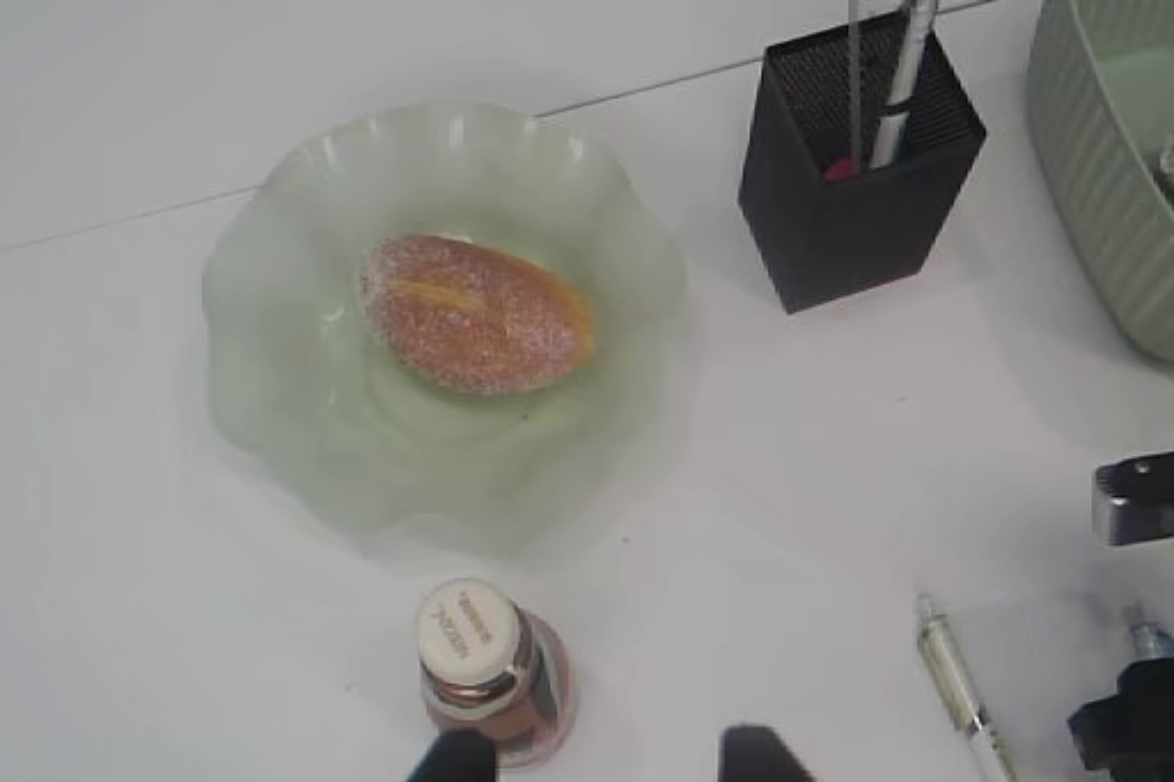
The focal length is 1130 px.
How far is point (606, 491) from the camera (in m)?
0.534
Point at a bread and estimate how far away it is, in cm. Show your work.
Location: (473, 315)
Opposite edges: (362, 290), (591, 351)
Size in pixels = √((591 - 362)² + (351 - 290)²) = 237 px
Actual size ≈ 10.9 cm
Depth = focal length × actual size / size in pixels = 1130 × 10.9 / 237 = 52.0 cm
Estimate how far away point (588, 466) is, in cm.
52.3
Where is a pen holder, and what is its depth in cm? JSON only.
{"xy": [835, 239], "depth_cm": 50.1}
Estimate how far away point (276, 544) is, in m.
0.530
